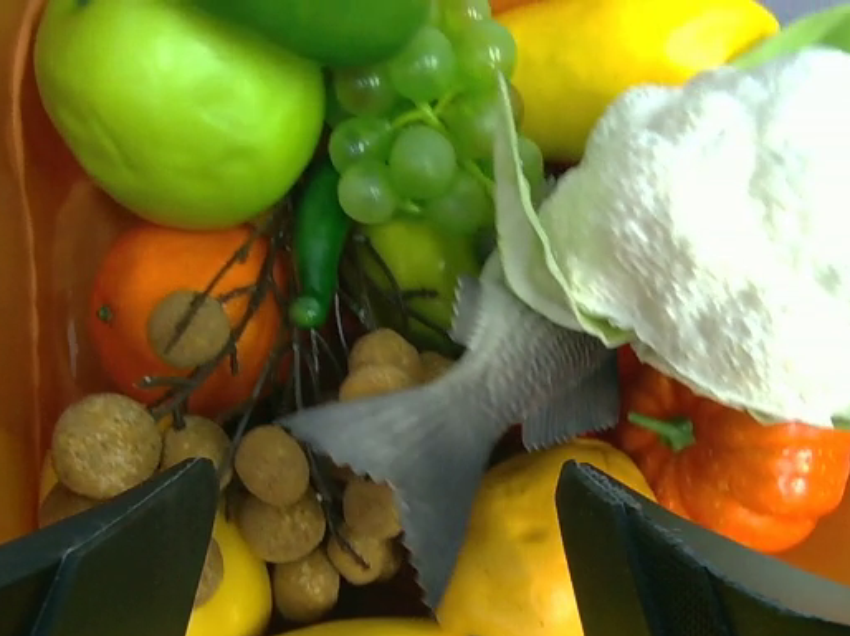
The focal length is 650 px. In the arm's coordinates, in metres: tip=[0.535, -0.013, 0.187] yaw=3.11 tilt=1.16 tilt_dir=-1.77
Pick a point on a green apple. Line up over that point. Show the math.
Green apple: at (177, 108)
Going straight down, the gripper lands at: (382, 473)
Offset right in the image ≈ -0.053 m
Offset up in the image ≈ 0.090 m
Image right, in the arm's axes = (cos(yaw), sin(yaw)) = (cos(3.11), sin(3.11)) = (-1.000, 0.032)
Image up, in the arm's axes = (-sin(yaw), cos(yaw)) = (-0.032, -1.000)
Move = offset right * image right + offset up * image up = -0.053 * (-1.000, 0.032) + 0.090 * (-0.032, -1.000) = (0.050, -0.092) m
Target = tip + move = (0.535, -0.013) + (0.050, -0.092) = (0.585, -0.105) m
Length of the move = sqrt(0.050^2 + (-0.092)^2) = 0.105 m
Lined up before the move (within 0.02 m)? 0.105 >= 0.02, so no
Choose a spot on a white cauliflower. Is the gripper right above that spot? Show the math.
White cauliflower: at (740, 233)
Going straight down, the gripper lands at: (382, 473)
Offset right in the image ≈ 0.065 m
Offset up in the image ≈ 0.051 m
Image right, in the arm's axes = (cos(yaw), sin(yaw)) = (cos(3.11), sin(3.11)) = (-1.000, 0.032)
Image up, in the arm's axes = (-sin(yaw), cos(yaw)) = (-0.032, -1.000)
Move = offset right * image right + offset up * image up = 0.065 * (-1.000, 0.032) + 0.051 * (-0.032, -1.000) = (-0.067, -0.049) m
Target = tip + move = (0.535, -0.013) + (-0.067, -0.049) = (0.468, -0.062) m
Length of the move = sqrt((-0.067)^2 + (-0.049)^2) = 0.083 m
Lined up (within 0.02 m)? 0.083 >= 0.02, so no
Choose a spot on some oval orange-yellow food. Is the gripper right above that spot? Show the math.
Oval orange-yellow food: at (544, 570)
Going straight down, the gripper lands at: (382, 473)
Offset right in the image ≈ 0.059 m
Offset up in the image ≈ -0.022 m
Image right, in the arm's axes = (cos(yaw), sin(yaw)) = (cos(3.11), sin(3.11)) = (-1.000, 0.032)
Image up, in the arm's axes = (-sin(yaw), cos(yaw)) = (-0.032, -1.000)
Move = offset right * image right + offset up * image up = 0.059 * (-1.000, 0.032) + (-0.022) * (-0.032, -1.000) = (-0.058, 0.024) m
Target = tip + move = (0.535, -0.013) + (-0.058, 0.024) = (0.477, 0.011) m
Length of the move = sqrt((-0.058)^2 + 0.024^2) = 0.063 m
Lined up (within 0.02 m)? 0.063 >= 0.02, so no
